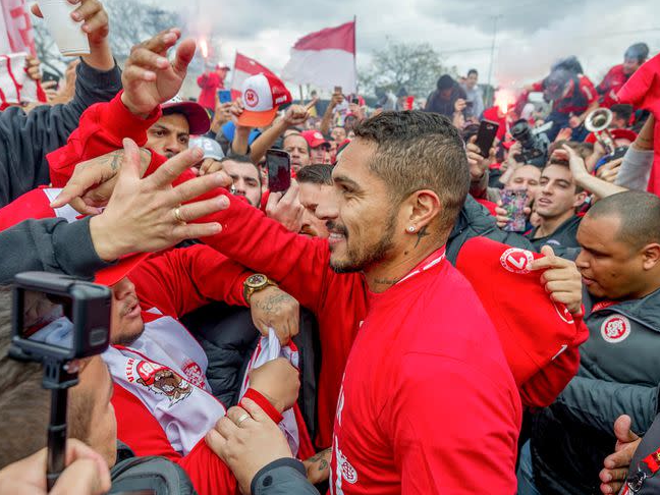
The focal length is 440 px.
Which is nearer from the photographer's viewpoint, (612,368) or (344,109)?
(612,368)

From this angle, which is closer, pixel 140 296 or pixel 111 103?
pixel 111 103

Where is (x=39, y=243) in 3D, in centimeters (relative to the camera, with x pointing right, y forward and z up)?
(-83, 131, 1)

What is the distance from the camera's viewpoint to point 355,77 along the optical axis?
9.30 metres

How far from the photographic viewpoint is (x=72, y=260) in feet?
4.18

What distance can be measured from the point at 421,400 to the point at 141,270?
166 cm

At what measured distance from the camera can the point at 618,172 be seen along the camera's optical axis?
3491 millimetres

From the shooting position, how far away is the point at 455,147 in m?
1.66

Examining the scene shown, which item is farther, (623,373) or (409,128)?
(623,373)

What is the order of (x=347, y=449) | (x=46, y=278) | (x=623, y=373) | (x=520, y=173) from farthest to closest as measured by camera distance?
1. (x=520, y=173)
2. (x=623, y=373)
3. (x=347, y=449)
4. (x=46, y=278)

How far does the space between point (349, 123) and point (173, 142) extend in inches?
357

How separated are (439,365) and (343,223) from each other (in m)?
0.67

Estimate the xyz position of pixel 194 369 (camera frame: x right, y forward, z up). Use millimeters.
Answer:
(-624, 2092, -560)

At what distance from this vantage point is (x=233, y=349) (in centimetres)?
224

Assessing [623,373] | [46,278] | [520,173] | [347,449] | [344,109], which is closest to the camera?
[46,278]

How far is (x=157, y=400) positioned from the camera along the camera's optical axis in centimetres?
173

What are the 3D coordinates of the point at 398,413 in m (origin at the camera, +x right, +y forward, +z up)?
(0.19, 1.19, -0.44)

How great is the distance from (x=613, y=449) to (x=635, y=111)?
249 inches

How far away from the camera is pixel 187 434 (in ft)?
5.84

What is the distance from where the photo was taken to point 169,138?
3374mm

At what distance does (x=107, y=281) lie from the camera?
4.30ft

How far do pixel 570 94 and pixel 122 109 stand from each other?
9264mm

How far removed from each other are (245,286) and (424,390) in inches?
44.4
